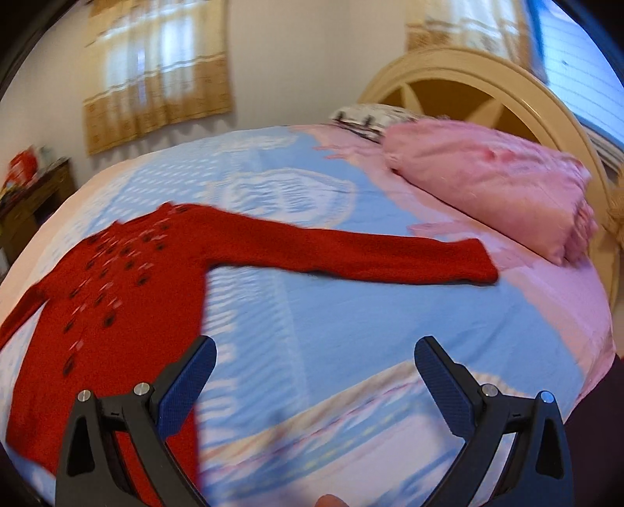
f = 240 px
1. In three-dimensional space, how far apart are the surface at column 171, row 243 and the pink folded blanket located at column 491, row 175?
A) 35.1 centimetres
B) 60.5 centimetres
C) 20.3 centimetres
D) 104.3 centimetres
B) 60.5 centimetres
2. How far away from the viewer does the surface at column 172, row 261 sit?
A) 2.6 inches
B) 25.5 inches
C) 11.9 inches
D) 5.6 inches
C) 11.9 inches
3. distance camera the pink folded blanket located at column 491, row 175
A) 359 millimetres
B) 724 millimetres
A) 359 millimetres
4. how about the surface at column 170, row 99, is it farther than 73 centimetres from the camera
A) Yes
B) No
A) Yes
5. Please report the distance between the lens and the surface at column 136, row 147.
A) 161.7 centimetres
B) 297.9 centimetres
A) 161.7 centimetres
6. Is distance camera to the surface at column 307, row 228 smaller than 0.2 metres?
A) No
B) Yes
A) No
